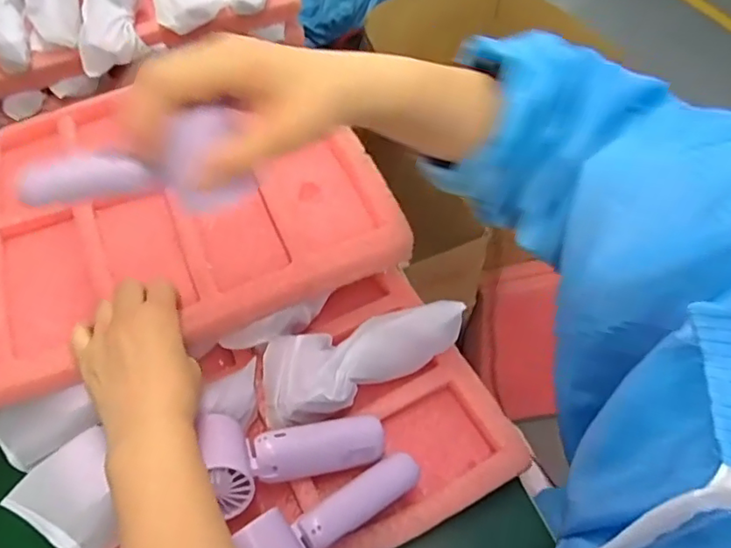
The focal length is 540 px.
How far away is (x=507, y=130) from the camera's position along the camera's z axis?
1.230 feet

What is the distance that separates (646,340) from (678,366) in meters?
0.074

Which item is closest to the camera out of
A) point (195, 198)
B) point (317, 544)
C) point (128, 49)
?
point (195, 198)

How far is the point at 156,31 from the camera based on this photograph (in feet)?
2.157

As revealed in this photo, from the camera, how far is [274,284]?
0.438 m

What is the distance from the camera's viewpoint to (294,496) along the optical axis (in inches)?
16.43

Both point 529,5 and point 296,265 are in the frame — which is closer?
point 296,265

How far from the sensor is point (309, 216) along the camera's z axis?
1.595 feet

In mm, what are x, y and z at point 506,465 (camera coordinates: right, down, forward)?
(106, 147, 431)

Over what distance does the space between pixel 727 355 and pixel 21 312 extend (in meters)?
0.450

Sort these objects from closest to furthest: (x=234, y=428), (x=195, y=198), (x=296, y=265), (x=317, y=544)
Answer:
(x=195, y=198) → (x=317, y=544) → (x=234, y=428) → (x=296, y=265)

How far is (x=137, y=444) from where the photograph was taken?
0.296 metres

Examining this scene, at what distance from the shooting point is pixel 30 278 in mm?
419

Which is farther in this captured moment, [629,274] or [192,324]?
[192,324]

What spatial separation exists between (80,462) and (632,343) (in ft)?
1.246

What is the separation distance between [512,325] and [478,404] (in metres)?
0.672

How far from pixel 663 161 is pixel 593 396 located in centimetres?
17.6

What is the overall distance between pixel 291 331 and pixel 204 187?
21.2cm

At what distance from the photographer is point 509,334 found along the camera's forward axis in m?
1.106

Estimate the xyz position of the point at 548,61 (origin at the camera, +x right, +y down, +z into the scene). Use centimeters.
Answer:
(11.7, -13.8, 36.9)

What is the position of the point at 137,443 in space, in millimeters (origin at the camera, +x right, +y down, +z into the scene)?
(-129, 96, 296)

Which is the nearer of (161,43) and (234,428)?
(234,428)

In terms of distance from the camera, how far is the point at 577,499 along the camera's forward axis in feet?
1.133
